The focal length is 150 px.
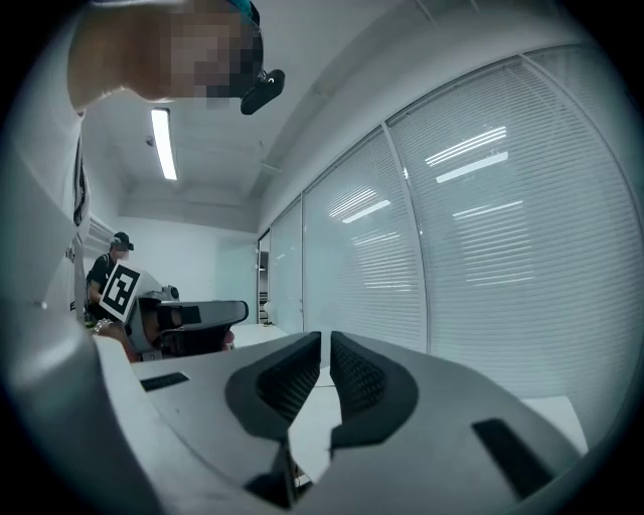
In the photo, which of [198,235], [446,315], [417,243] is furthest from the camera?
[198,235]

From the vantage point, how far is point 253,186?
2.756m

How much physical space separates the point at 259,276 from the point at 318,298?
2147mm

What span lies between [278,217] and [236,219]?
144.0 cm

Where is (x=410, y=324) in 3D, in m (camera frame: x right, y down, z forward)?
(0.409, 0.325, 0.627)

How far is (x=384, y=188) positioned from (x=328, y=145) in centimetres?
89.9

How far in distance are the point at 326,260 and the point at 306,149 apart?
4.854 feet

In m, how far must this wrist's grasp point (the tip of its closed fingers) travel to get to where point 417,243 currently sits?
0.700

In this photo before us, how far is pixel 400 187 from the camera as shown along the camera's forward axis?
28.87 inches

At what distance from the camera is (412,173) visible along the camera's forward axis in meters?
0.681

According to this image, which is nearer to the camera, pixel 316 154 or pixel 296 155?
pixel 316 154

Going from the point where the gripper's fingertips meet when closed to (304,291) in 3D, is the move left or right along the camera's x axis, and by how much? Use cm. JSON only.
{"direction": "left", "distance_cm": 17.0}

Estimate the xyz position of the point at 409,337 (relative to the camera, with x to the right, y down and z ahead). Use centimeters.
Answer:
(40.8, 39.0, 61.9)

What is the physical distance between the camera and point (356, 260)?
0.936 metres

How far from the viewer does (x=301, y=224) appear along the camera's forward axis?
1.536 m

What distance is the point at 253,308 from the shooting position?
2.736 meters

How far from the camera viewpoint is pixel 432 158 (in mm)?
589

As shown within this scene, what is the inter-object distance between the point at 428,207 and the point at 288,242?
146.5 centimetres

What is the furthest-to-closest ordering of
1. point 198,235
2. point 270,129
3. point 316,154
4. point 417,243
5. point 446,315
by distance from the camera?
1. point 198,235
2. point 270,129
3. point 316,154
4. point 417,243
5. point 446,315

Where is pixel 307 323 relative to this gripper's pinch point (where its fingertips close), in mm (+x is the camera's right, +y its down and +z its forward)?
(-137, 551, 1181)

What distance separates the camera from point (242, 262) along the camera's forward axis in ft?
9.272

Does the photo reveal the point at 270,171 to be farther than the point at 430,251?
Yes

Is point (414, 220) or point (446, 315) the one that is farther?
point (414, 220)

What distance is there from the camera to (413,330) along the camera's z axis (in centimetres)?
61.0

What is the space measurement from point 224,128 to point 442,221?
2.621 meters

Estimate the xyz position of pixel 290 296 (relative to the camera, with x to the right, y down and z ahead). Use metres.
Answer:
(-0.355, 0.433, 1.575)

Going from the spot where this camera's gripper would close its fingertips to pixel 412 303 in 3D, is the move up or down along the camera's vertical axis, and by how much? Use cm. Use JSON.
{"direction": "down", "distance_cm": 17.0}
